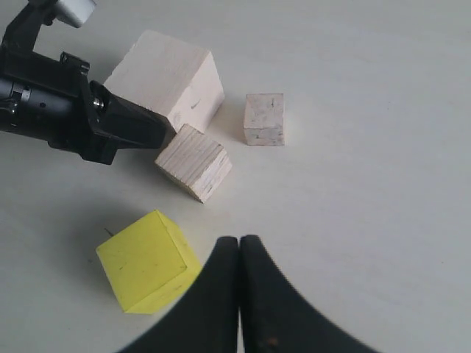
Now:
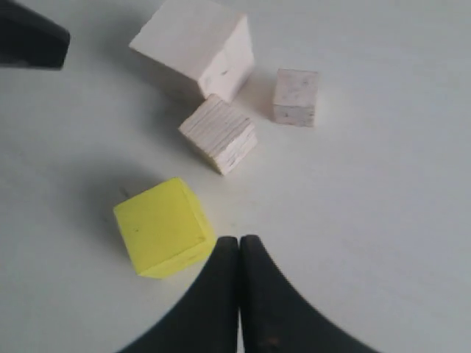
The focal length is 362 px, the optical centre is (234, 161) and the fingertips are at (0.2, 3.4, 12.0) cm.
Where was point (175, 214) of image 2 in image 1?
[156, 246]
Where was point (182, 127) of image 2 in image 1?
[159, 160]
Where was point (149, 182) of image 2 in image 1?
[131, 218]
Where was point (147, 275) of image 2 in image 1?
[133, 312]
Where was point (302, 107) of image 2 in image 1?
[271, 127]
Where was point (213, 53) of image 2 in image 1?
[180, 89]
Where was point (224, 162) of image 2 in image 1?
[201, 190]
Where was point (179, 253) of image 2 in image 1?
[163, 284]
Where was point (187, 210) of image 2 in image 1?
[167, 241]
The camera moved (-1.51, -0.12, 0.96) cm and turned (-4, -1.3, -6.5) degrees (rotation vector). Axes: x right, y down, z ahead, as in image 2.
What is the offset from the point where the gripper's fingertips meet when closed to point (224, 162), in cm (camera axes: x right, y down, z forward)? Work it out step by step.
Same point in image 1: (201, 190)
Lens distortion: small
With the camera's turn undone = (201, 190) rotated by (4, 1.3, 6.5) degrees = (208, 161)
Shift in x = 208 − 224 = -16 px
Pixels from centre = 208 − 234 = -26 px
Depth = (focal length × move right − pixels from centre × move ahead) ÷ shift = (362 × (-1.51) − (-26) × 0.96) ÷ (-16) = (-546.62 − (-24.96)) ÷ (-16) = -521.66 ÷ (-16) = 32.6 cm
Right of the camera = (x − centre x) × depth ÷ focal length = (224 − 234) × 32.6 ÷ 362 = -0.9 cm
Down from the camera = (y − centre y) × depth ÷ focal length = (162 − 161) × 32.6 ÷ 362 = 0.1 cm
From the fingertips = (right, down, depth) − fingertips = (-0.9, 0.1, 32.6) − (0.2, 3.4, 12.0) = (-1.1, -3.3, 20.6) cm
Between the fingers? no
